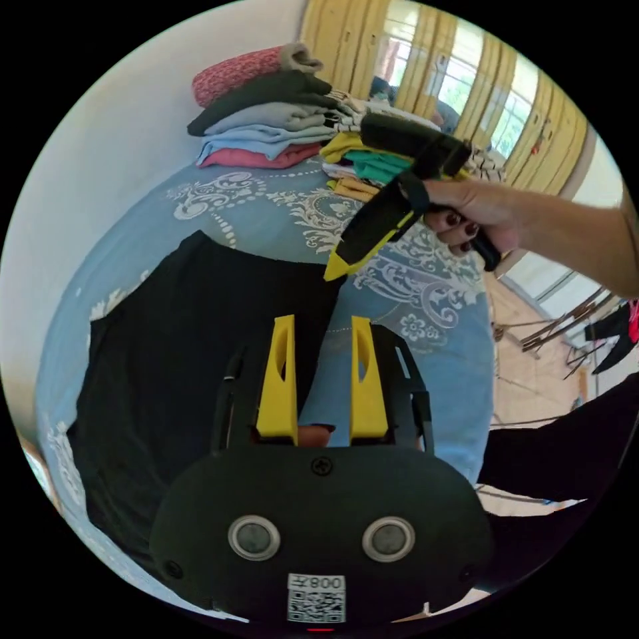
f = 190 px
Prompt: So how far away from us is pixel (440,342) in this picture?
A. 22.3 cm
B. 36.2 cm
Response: A

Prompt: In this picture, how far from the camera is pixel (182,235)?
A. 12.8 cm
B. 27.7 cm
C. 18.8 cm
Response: B

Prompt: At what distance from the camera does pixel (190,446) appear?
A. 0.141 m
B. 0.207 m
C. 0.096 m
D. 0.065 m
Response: A

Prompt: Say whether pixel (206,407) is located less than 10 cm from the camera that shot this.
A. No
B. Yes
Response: A

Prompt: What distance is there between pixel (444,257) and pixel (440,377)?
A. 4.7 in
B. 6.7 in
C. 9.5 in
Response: C

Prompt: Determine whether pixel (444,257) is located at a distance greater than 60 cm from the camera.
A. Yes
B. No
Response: B

